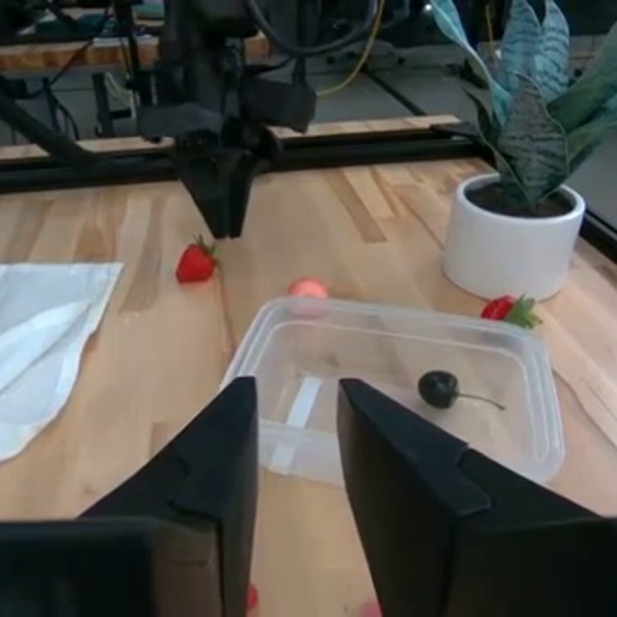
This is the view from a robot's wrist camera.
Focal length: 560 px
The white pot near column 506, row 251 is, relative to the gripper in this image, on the right.
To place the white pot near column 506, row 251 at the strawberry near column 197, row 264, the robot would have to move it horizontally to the left in the image.
